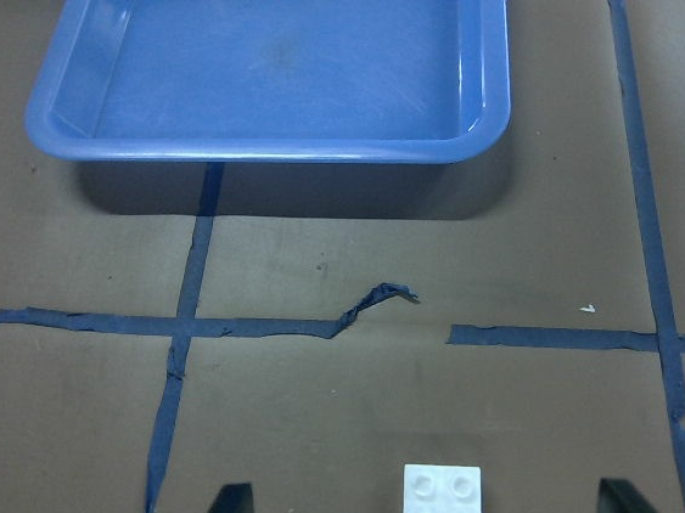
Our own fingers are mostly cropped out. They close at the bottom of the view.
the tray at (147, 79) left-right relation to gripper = left
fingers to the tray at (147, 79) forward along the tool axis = 21 cm
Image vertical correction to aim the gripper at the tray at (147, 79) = up
